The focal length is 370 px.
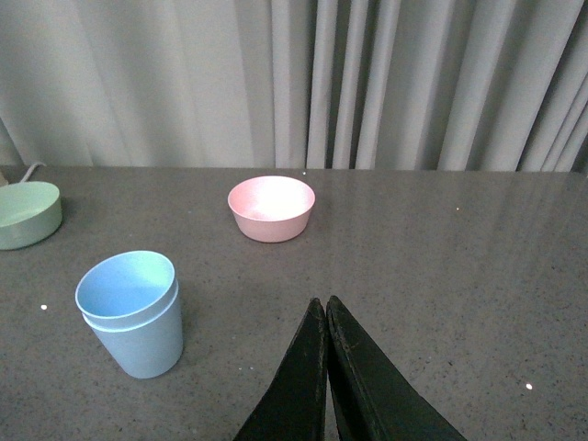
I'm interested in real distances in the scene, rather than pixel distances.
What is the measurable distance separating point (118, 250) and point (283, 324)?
0.25 metres

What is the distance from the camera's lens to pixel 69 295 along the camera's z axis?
0.41 meters

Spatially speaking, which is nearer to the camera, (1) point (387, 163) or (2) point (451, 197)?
(2) point (451, 197)

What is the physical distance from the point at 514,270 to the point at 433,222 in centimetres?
12.6

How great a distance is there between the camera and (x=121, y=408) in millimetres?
303

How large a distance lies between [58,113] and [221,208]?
1.190 feet

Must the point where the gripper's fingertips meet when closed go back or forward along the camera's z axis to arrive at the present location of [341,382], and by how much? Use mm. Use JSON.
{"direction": "back", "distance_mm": 21}

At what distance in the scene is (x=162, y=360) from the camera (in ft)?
1.04

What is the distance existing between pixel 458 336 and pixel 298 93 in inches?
16.97

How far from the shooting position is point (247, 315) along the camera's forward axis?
387 millimetres

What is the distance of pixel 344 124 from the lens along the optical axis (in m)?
0.63

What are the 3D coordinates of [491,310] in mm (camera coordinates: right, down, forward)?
(213, 92, 393)

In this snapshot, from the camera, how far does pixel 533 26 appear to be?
542 mm

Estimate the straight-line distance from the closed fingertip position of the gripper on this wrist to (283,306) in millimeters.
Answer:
306

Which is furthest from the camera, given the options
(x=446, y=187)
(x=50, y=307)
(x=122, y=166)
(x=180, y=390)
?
(x=122, y=166)

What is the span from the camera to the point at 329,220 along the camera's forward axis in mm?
538

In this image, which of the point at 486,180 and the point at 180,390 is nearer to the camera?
the point at 180,390

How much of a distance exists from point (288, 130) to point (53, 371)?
18.56 inches

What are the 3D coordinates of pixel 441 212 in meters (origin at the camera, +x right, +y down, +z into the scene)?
(0.225, -0.019, 0.559)

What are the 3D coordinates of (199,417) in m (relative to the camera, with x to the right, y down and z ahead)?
(-0.077, 0.157, 0.296)

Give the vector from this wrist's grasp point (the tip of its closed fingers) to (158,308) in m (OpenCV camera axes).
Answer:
(-0.112, 0.042, 0.181)

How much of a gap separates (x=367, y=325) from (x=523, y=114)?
0.48 m

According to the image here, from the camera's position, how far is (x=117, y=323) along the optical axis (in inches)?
10.55

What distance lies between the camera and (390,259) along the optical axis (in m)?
0.47

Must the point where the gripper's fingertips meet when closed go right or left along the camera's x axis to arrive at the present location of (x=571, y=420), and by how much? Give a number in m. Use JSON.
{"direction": "right", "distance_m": 0.218}

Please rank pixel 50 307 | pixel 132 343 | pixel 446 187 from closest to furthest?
1. pixel 132 343
2. pixel 50 307
3. pixel 446 187

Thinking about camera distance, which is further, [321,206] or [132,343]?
[321,206]
